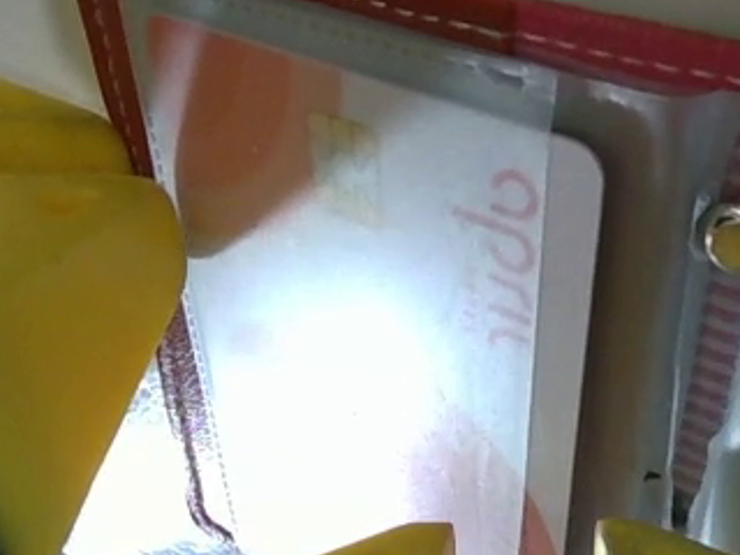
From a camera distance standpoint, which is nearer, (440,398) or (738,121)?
(738,121)

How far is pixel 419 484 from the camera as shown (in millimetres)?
113

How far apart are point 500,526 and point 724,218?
0.167 feet

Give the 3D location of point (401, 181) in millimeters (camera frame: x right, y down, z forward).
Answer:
(3, -9, 88)

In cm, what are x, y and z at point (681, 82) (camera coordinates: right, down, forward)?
(2.4, -1.5, 6.7)

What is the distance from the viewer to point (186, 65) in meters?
0.100

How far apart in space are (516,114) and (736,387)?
0.101 feet

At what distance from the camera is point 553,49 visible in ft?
0.240

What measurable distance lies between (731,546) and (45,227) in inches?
2.88

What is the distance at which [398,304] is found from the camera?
0.324 ft

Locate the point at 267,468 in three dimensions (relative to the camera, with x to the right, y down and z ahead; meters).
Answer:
(-0.014, 0.027, 0.136)

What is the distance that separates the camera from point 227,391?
0.428 feet

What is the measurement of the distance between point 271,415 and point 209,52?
0.170ft

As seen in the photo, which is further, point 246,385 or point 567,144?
point 246,385

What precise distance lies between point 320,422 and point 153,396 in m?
0.045

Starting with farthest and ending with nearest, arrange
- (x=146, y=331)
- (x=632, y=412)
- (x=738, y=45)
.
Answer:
(x=146, y=331) > (x=632, y=412) > (x=738, y=45)

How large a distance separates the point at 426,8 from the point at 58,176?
46mm

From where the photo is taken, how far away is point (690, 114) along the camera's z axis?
6.7cm

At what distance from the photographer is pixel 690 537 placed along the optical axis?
8.3 centimetres

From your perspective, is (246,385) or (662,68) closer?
(662,68)

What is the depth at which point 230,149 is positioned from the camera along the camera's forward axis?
0.102 metres

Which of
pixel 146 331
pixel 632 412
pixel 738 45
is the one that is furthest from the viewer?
pixel 146 331

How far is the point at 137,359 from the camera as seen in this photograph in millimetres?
107
